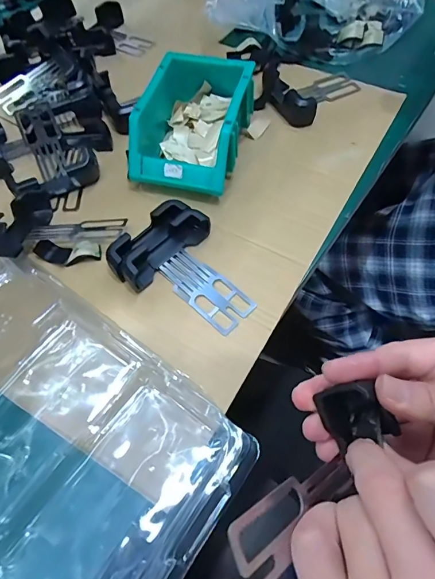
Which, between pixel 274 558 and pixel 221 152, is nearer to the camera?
pixel 274 558

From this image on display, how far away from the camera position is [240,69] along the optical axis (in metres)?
0.44

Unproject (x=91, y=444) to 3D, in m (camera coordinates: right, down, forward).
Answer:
(-0.101, 0.124, 0.313)

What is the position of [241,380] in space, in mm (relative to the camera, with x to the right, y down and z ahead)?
(21, 79, 338)

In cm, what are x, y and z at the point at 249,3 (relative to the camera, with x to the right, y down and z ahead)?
(4.5, -40.7, 55.8)

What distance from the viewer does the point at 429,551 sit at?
139 millimetres

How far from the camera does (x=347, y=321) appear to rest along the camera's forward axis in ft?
2.53

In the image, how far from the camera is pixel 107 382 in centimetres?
33.0

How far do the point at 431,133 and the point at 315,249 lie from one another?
1.20 m

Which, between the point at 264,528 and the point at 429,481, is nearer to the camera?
the point at 429,481

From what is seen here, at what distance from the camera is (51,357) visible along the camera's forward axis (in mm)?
346

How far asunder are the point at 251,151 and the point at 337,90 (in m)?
0.15

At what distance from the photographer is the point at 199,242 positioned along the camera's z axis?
404mm

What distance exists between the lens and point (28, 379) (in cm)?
34.0

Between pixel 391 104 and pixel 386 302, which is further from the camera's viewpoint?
pixel 386 302

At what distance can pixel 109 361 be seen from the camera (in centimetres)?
33.7

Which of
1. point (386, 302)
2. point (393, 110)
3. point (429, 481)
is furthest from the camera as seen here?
point (386, 302)

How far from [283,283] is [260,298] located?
28 mm

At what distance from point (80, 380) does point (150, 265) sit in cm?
12.5

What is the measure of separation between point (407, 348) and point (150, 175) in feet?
1.01

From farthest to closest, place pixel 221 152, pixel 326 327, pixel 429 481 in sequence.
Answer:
pixel 326 327 > pixel 221 152 > pixel 429 481

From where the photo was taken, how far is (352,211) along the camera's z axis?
0.42m

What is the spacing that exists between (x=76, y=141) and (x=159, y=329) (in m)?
0.27
